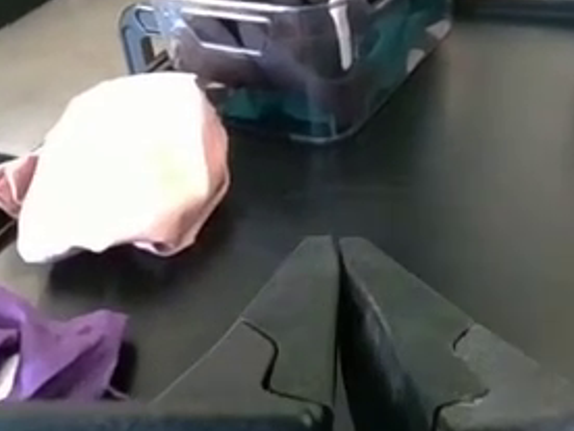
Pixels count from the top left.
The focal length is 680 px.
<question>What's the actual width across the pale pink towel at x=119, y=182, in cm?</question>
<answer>~13.8 centimetres</answer>
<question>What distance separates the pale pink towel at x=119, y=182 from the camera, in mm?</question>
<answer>~391 millimetres</answer>
